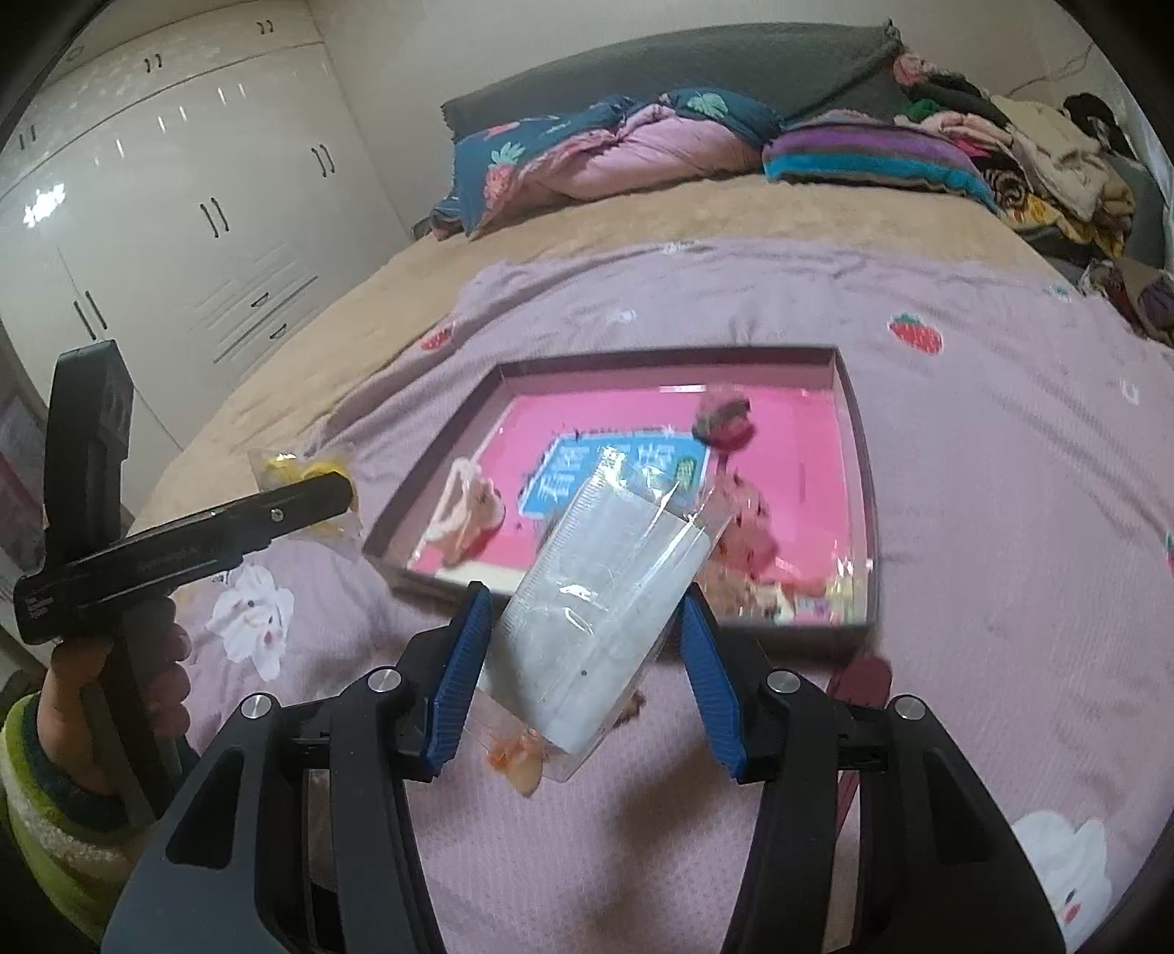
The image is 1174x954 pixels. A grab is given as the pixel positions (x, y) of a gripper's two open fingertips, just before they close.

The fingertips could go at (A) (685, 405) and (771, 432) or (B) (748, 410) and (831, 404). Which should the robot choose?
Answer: A

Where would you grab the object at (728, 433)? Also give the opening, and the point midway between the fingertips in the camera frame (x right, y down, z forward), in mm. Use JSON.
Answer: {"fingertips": [[678, 428], [765, 420]], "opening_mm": 63, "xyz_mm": [97, -41, 303]}

